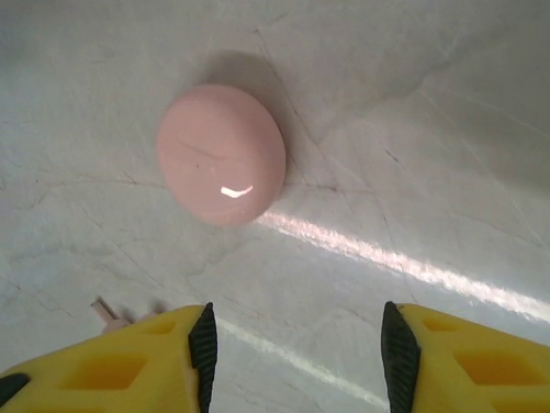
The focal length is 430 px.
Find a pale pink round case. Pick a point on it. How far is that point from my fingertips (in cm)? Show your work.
Where the fingertips would meet: at (298, 326), depth ~ 9.3 cm
Pale pink round case: at (222, 152), depth ~ 13.5 cm
Forward = object depth - fingertip depth = 13.5 - 9.3 = 4.2 cm
Right of the fingertips ~ -2.3 cm
Down from the fingertips ~ -3.9 cm
Total distance = sqrt(forward**2 + right**2 + down**2) = sqrt(4.2**2 + (-2.3)**2 + (-3.9)**2) = 6.2 cm
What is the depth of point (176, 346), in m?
0.071
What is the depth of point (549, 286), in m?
0.120
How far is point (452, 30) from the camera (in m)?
0.114
